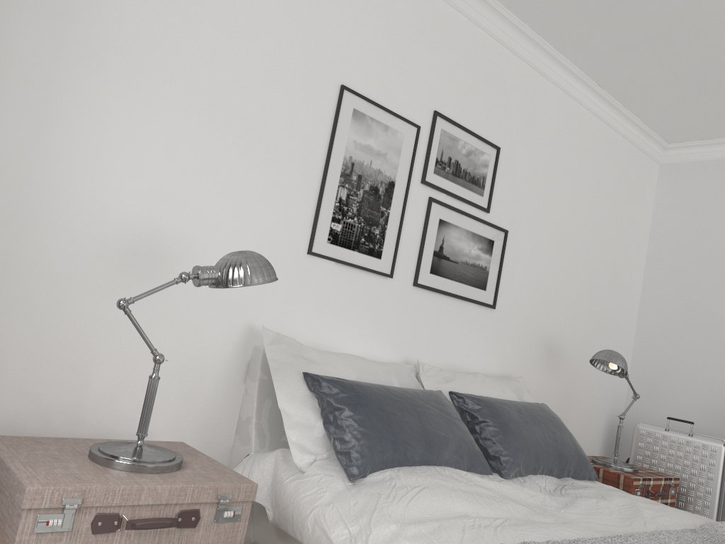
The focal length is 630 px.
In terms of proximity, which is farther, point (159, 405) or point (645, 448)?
point (645, 448)

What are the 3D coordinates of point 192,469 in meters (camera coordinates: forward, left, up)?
(1.90, 0.52, -0.60)

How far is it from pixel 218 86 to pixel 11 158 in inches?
32.6

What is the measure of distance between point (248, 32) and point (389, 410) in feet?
5.39

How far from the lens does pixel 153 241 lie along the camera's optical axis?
2374mm

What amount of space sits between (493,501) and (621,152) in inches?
132

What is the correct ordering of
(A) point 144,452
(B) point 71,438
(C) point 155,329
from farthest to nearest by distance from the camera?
1. (C) point 155,329
2. (B) point 71,438
3. (A) point 144,452

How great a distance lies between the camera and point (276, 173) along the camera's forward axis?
8.93 ft

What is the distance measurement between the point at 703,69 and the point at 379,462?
3.20 meters

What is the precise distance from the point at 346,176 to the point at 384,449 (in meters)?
1.31

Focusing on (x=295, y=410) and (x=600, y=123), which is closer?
(x=295, y=410)

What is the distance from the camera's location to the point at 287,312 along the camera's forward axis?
279cm

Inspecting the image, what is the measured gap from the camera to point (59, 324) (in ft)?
7.10

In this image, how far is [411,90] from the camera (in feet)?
10.6

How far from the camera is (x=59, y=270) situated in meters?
2.16

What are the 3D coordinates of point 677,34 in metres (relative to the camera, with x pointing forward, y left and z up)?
(3.51, -1.76, 1.33)

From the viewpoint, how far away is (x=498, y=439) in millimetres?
2861

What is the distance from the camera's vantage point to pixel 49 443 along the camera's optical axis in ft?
6.22

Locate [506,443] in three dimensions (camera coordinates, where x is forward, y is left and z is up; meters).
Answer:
(2.85, -0.65, -0.78)

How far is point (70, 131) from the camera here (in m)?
2.16

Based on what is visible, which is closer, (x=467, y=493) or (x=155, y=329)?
(x=467, y=493)

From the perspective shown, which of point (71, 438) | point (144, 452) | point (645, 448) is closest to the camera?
point (144, 452)

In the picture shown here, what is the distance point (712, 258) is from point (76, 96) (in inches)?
175
